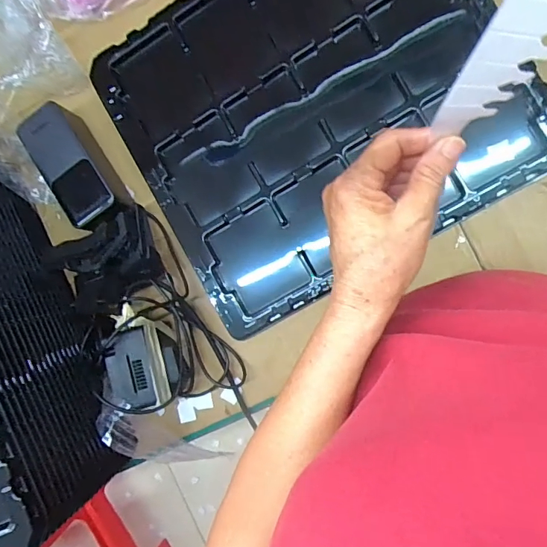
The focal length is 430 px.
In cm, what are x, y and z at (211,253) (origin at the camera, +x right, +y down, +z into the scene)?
(-6.5, -2.1, 45.0)

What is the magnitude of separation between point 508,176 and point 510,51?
250 mm

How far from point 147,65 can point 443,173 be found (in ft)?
1.083

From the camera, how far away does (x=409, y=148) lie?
0.866ft

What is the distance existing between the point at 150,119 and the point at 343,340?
1.062ft

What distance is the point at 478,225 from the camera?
1.387 feet

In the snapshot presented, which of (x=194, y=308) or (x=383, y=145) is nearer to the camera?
(x=383, y=145)

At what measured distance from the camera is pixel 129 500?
1.265 metres

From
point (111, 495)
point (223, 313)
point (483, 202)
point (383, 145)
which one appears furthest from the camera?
point (111, 495)

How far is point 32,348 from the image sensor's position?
1.310 ft

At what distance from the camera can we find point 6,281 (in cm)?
39.6

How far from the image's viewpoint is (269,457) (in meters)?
0.276

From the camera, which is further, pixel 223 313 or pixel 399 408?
pixel 223 313

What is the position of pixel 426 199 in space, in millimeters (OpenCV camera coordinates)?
(92, -45, 260)

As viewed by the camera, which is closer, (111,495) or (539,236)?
(539,236)

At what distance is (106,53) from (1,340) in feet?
0.995

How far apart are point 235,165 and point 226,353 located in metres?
0.197

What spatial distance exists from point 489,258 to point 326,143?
197 millimetres

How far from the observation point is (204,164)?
449 millimetres

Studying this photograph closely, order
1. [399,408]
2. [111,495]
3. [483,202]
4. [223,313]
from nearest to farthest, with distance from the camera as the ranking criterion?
[399,408]
[483,202]
[223,313]
[111,495]

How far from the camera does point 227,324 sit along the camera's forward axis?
0.448 m

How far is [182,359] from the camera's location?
0.445 m

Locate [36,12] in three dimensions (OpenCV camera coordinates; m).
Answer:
(-0.248, -0.273, 0.451)
